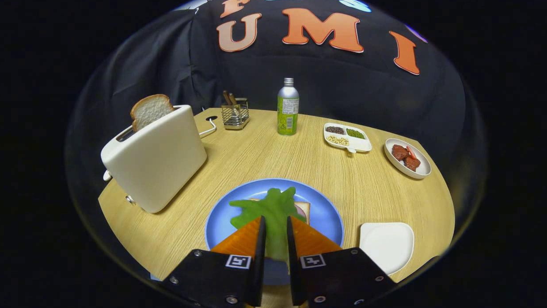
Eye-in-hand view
viewer distance to the cream-coloured toaster at (x=160, y=158): 19 centimetres
camera proximity pixel (x=304, y=84) vs the round blue plate at (x=224, y=215): the round blue plate at (x=224, y=215)
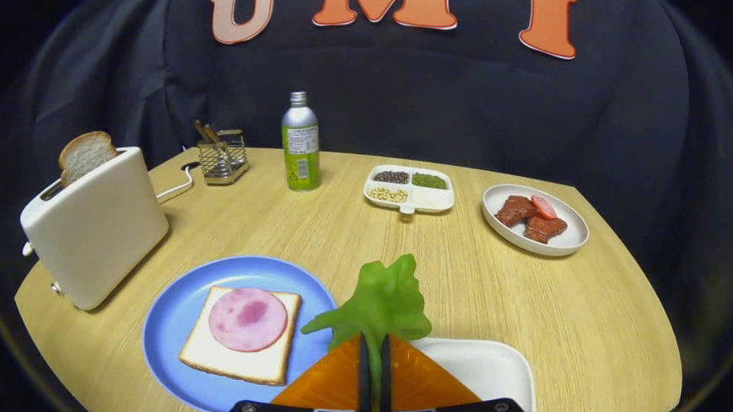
viewer distance to the white tray at (x=492, y=366): 19 centimetres
camera proximity pixel (x=225, y=343) vs the wooden table at (x=589, y=307): pixel (x=225, y=343)
